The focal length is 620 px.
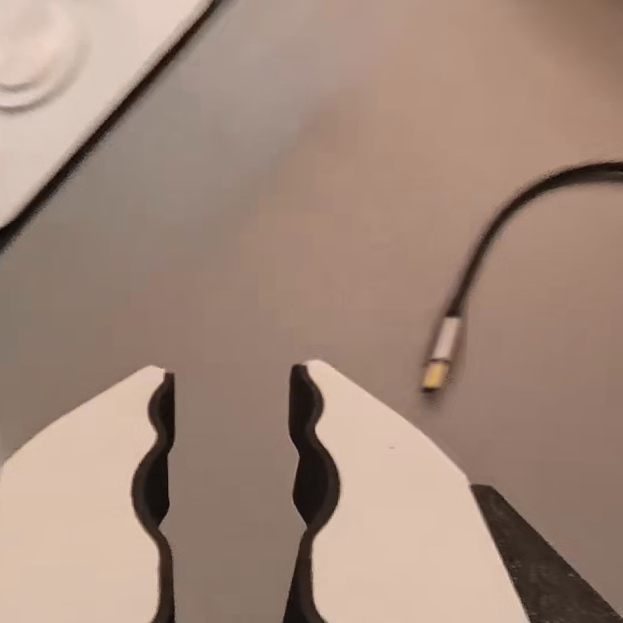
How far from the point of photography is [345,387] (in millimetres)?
118

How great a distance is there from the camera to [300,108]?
0.361 meters

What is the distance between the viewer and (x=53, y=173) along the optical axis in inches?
15.09

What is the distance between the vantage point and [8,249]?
37.5 cm

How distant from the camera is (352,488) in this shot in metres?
0.090

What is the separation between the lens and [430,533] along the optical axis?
0.275 ft

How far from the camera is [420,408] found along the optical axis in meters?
0.285

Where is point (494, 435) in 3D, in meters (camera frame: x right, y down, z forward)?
(0.078, 0.056, 0.274)

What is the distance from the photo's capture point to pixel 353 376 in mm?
297

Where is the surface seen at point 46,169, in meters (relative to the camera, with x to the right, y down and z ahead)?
(-0.166, -0.085, 0.383)

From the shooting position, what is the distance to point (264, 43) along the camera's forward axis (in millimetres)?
383
